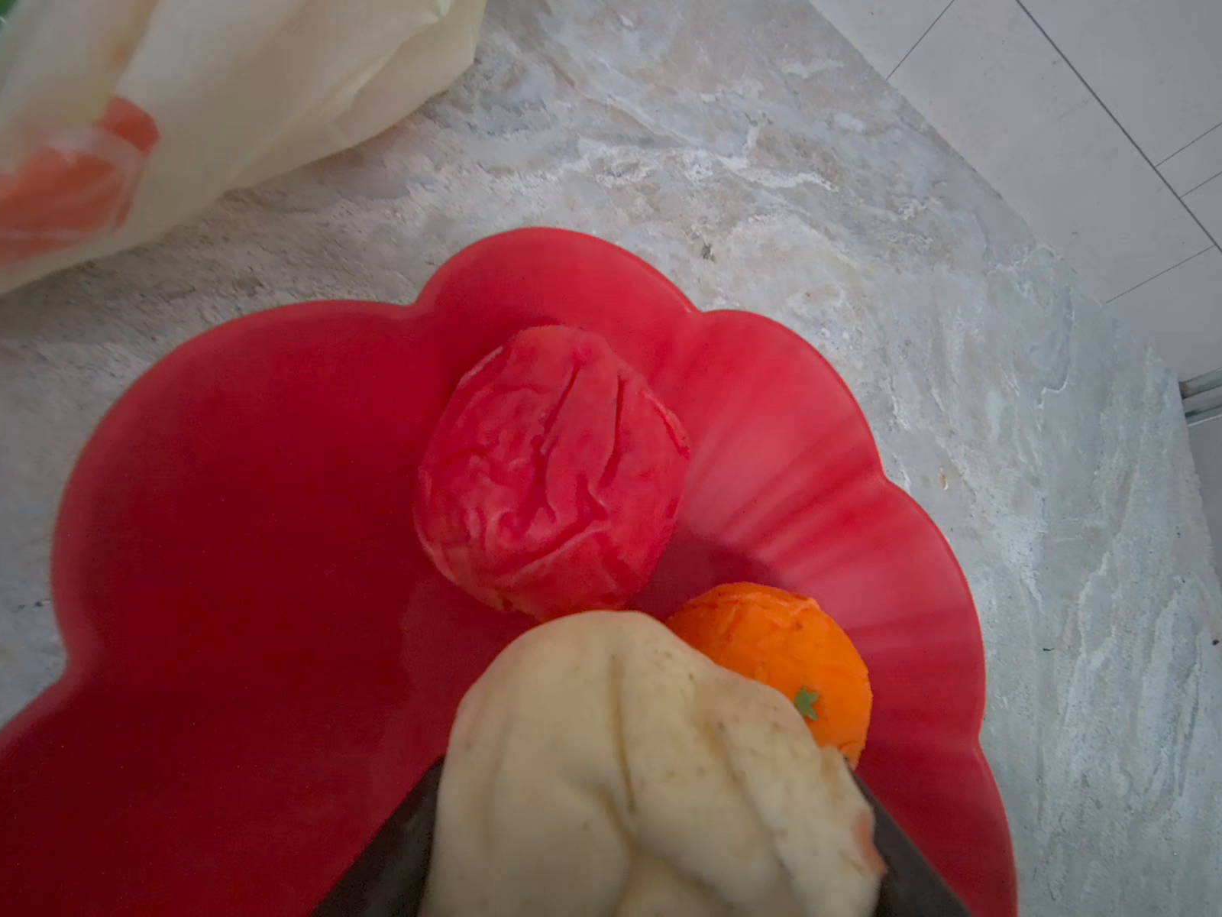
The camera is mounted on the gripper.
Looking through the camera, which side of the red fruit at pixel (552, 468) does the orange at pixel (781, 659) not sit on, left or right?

left

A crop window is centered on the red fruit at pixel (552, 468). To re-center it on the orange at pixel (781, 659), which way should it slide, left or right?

right

